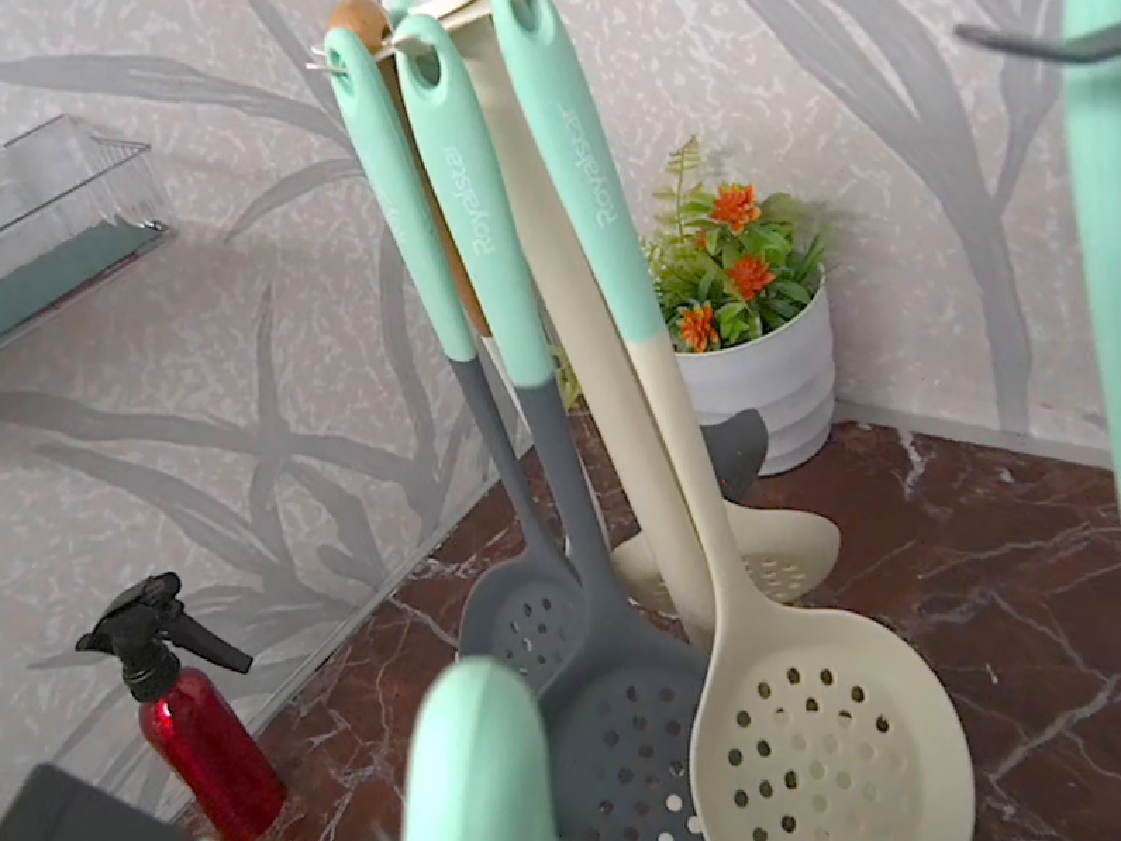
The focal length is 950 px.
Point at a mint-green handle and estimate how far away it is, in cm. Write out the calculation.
Location: (354, 72)
Edge pixels: (336, 29), (468, 359)
Size in pixels = sqrt((468 - 336)**2 + (359 - 29)**2) = 355 px
Actual size ~ 11.0 cm
Distance from the camera = focal length * actual size / size in pixels = 950 * 11.0 / 355 = 29.4 cm
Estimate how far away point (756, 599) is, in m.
0.33
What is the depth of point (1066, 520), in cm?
54.4
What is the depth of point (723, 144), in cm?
67.5
